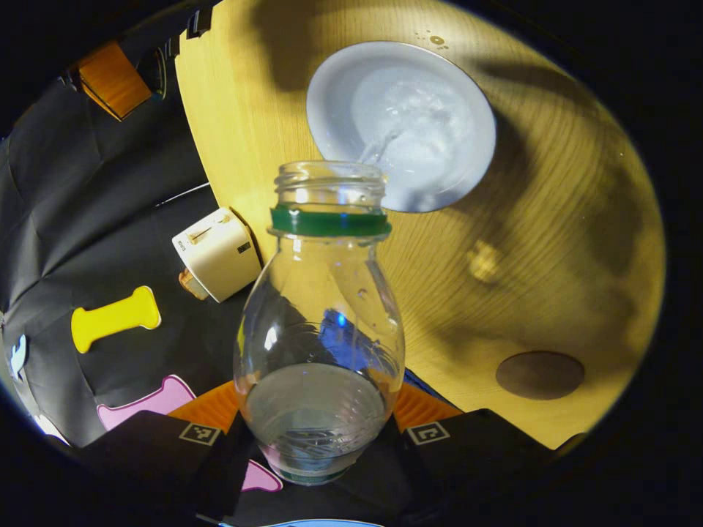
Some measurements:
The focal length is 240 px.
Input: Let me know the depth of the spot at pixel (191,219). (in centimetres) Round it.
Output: It's 61 cm away.
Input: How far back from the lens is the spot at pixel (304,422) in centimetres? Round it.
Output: 6 cm from the camera.
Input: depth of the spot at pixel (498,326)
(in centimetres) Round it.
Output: Roughly 16 cm.
